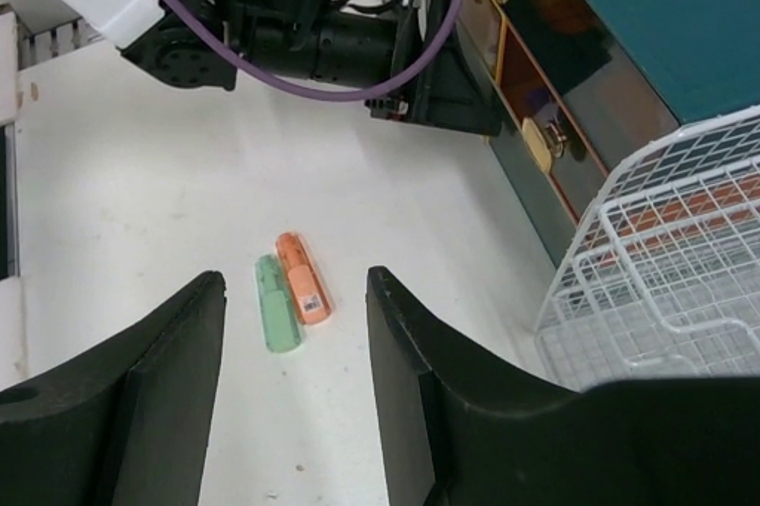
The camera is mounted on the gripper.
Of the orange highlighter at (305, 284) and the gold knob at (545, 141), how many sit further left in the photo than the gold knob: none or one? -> one
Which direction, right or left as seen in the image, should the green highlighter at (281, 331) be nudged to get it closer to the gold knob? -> right
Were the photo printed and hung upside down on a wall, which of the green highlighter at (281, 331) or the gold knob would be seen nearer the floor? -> the gold knob
